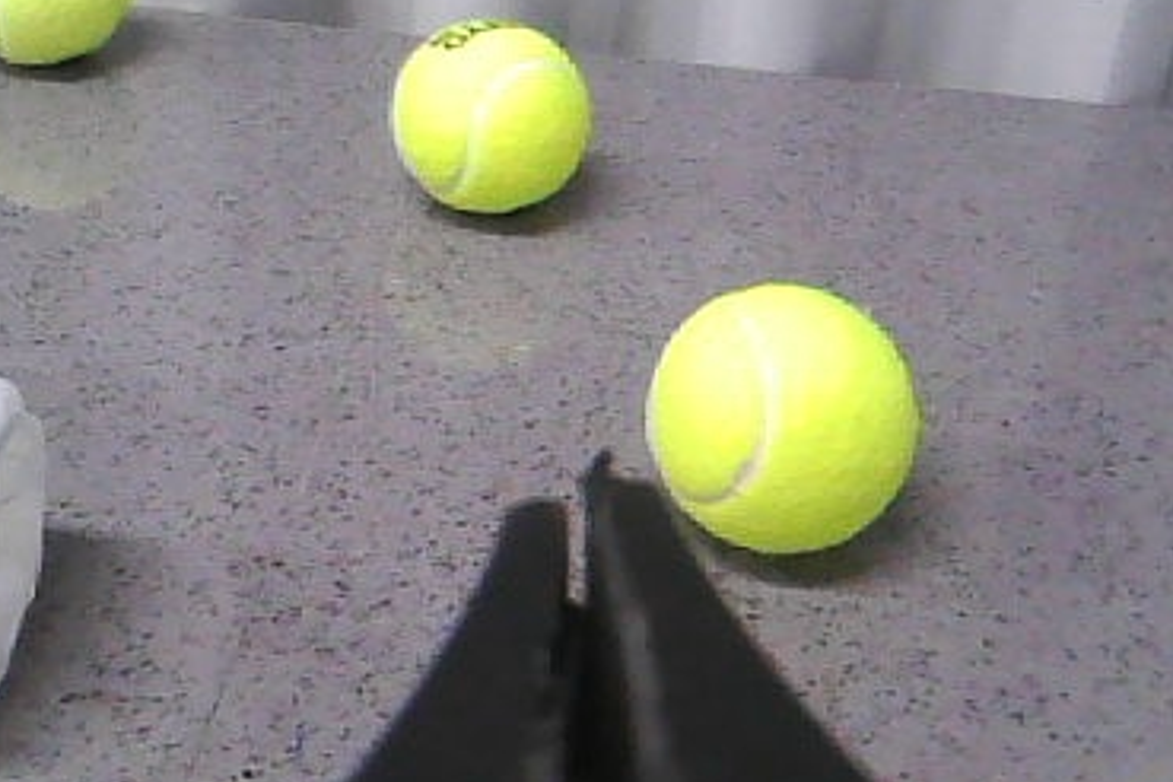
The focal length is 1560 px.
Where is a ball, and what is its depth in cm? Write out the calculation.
Position in the image: (783, 421)
Opposite edges: (646, 418), (917, 418)
Span in the image = 917 - 646 = 271 px
Real span ~ 6.6 cm
Distance = focal length * real span / span in the image = 1560 * 6.6 / 271 = 38.0 cm
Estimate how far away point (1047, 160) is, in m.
0.626
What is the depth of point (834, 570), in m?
0.397
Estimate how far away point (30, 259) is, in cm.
49.7
